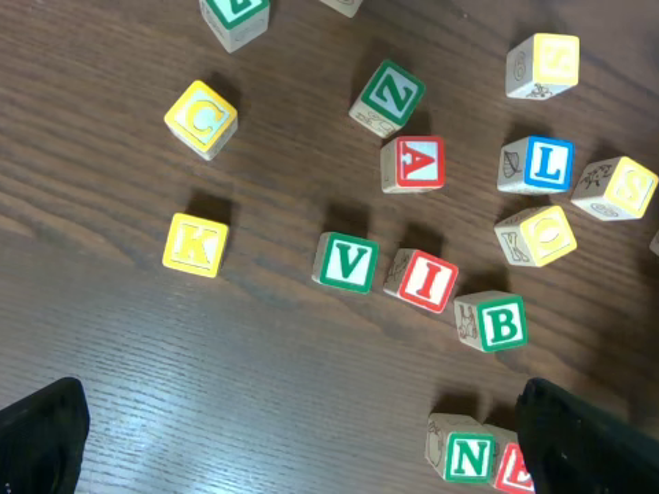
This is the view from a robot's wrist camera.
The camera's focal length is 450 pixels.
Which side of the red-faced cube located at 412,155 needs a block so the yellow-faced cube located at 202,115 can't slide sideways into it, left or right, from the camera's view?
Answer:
Left.
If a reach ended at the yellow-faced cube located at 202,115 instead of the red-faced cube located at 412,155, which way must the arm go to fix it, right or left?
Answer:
Right.
